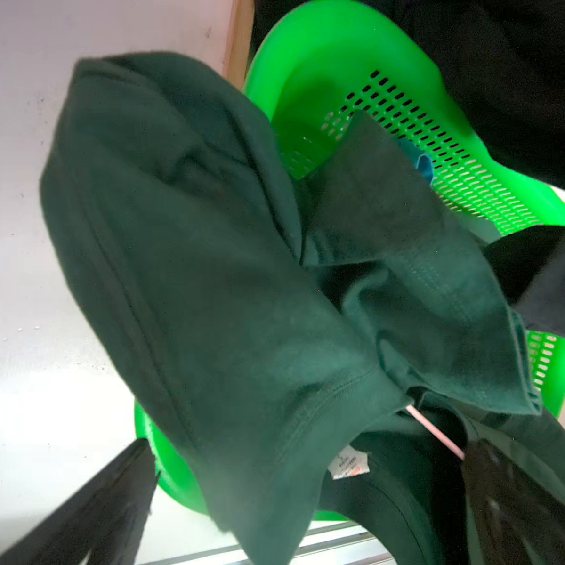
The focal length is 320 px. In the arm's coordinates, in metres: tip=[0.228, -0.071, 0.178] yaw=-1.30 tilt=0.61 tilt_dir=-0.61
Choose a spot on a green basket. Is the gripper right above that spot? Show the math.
Green basket: pixel (337, 63)
Where the gripper would land: (202, 329)
Error right in the image ≈ 0.067 m
Error up in the image ≈ 0.159 m
Image right, in the arm's axes = (cos(yaw), sin(yaw)) = (cos(-1.30), sin(-1.30)) = (0.267, -0.964)
Image up, in the arm's axes = (-sin(yaw), cos(yaw)) = (0.964, 0.267)
Move = error right × image right + error up × image up = 0.067 × (0.267, -0.964) + 0.159 × (0.964, 0.267) = (0.171, -0.022) m
New position = tip + move = (0.228, -0.071) + (0.171, -0.022) = (0.399, -0.093) m
Distance to move = √(0.171² + (-0.022)²) = 0.172 m
Lined up (within 0.02 m)? 0.172 ≥ 0.02, so no
